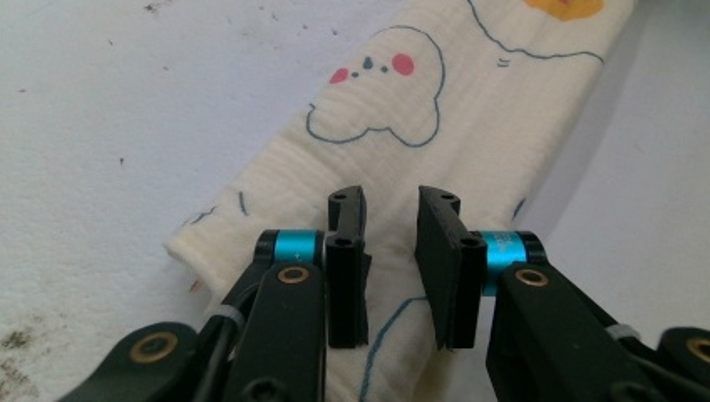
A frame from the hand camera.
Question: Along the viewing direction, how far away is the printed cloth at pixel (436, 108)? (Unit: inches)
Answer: 5.1 inches.

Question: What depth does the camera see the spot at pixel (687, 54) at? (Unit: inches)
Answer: 6.7 inches.

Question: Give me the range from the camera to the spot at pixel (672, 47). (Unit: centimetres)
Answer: 17.3 centimetres.

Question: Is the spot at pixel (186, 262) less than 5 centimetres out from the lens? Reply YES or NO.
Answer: NO.

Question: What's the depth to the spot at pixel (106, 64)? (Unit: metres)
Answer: 0.154 metres.

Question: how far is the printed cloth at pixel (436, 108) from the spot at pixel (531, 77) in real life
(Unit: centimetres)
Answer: 4.5 centimetres.

